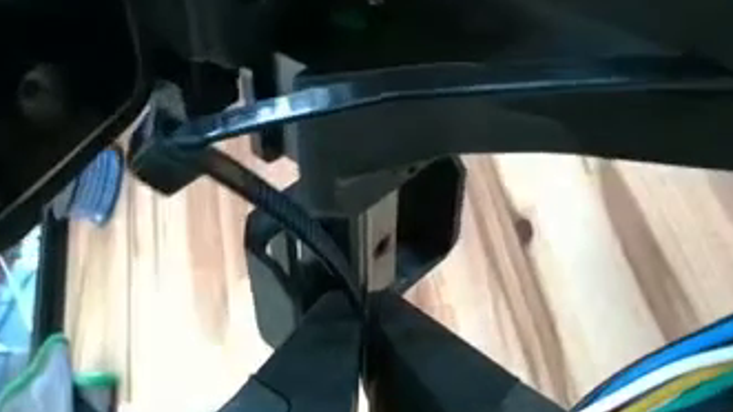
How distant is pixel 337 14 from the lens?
4.58 inches

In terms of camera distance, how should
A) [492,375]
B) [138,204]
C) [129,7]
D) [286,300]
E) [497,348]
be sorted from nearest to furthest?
[492,375]
[129,7]
[286,300]
[497,348]
[138,204]

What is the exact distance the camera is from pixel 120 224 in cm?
52.3

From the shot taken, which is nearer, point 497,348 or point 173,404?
point 497,348

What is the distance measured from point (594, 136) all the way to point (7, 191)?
0.084 meters

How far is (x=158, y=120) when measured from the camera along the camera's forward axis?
0.118m

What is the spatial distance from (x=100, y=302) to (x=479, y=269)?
0.381m

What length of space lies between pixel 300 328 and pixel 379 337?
1.0cm

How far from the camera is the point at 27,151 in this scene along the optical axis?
0.096m

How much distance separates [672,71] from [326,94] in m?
0.046

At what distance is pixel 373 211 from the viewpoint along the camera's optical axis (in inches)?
5.69

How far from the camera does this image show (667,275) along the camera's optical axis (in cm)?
17.8

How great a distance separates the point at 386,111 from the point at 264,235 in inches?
1.94

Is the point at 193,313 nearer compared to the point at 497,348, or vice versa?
the point at 497,348

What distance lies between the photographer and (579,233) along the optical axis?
201 millimetres

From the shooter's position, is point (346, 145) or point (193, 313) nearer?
point (346, 145)

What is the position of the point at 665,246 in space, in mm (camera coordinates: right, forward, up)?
(71, 180, -10)

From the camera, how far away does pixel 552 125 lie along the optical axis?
0.107 meters

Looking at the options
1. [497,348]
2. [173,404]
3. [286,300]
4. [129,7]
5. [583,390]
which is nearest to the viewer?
[129,7]

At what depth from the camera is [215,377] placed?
34.8 centimetres

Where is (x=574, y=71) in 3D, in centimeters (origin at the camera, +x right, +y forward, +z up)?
(2.8, 10.1, 1.8)

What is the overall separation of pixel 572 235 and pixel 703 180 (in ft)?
0.124

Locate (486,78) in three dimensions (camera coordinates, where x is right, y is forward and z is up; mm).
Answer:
(16, 102, 18)
